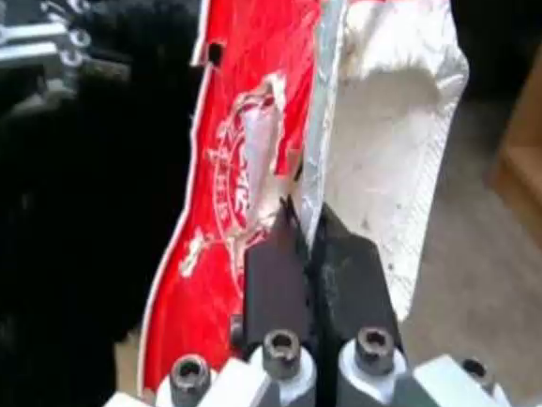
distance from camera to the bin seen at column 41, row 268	13.0 in
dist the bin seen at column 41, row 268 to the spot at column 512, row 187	30.3 in
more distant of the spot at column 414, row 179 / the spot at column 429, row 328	The spot at column 429, row 328
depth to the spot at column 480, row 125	38.9 in
